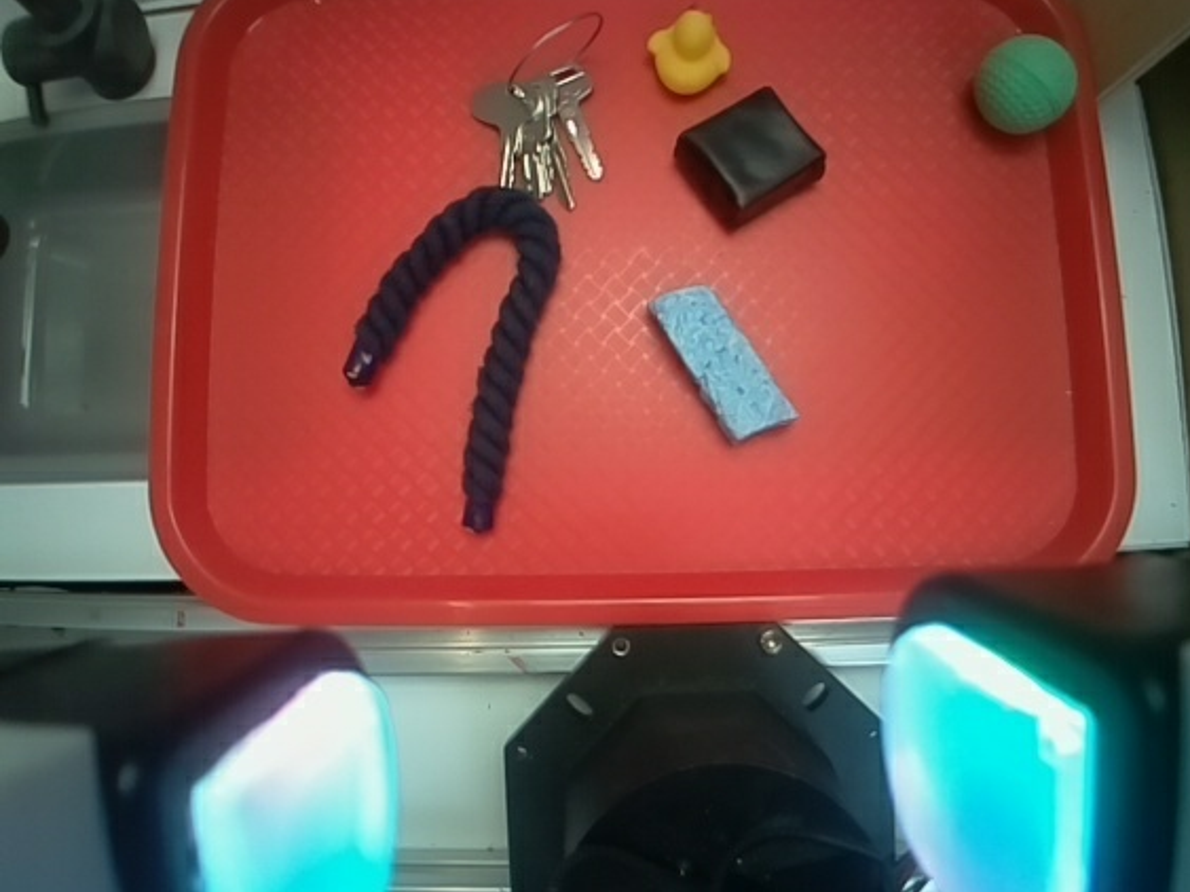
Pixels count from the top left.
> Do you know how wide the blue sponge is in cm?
about 2.8 cm
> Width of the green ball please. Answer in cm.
about 4.2 cm
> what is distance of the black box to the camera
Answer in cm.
about 28.4 cm
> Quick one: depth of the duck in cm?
about 29.2 cm
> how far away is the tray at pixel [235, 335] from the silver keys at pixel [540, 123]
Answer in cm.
about 16.1 cm
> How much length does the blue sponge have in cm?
about 6.7 cm
